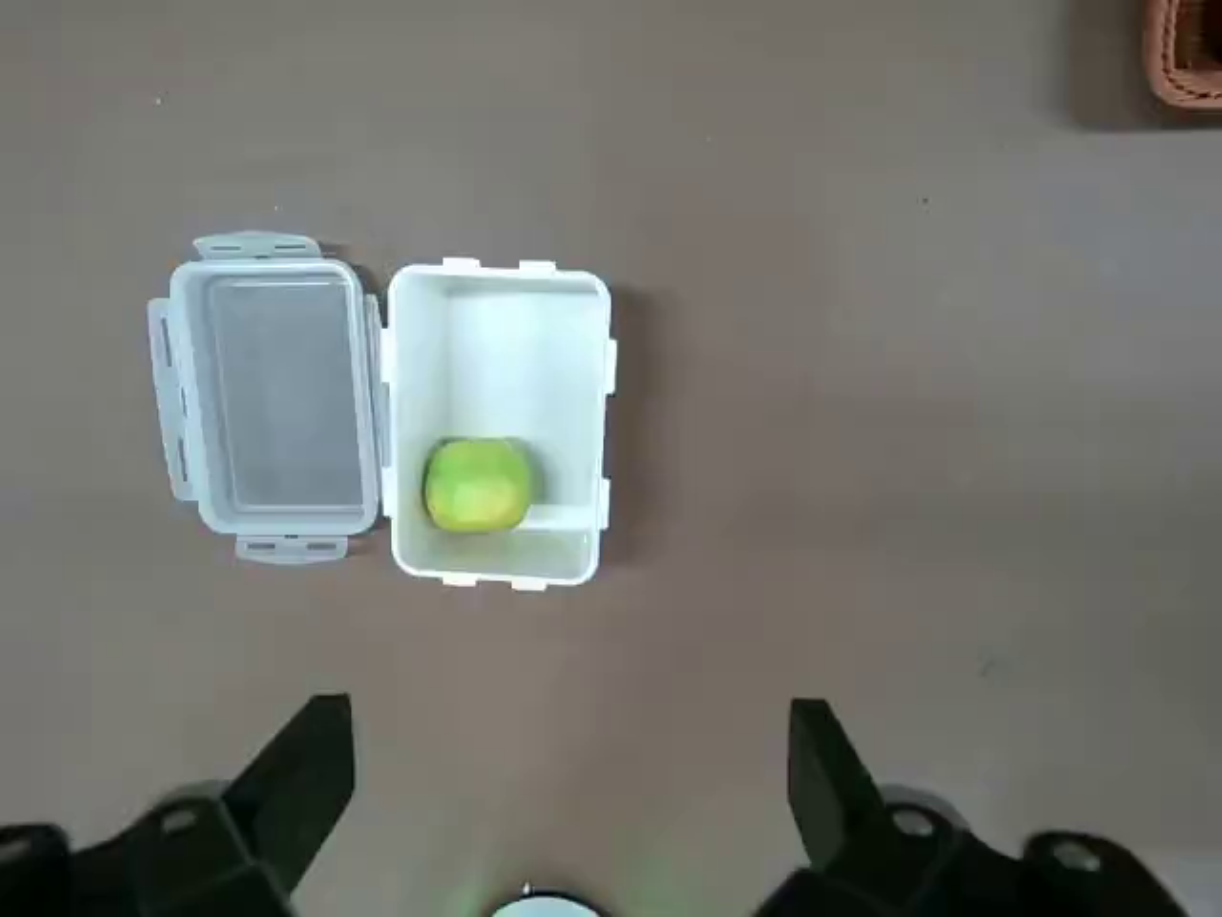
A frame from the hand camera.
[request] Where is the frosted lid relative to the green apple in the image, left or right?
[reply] Left
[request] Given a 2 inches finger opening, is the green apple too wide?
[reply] Yes
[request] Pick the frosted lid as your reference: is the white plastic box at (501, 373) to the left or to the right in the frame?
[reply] Right
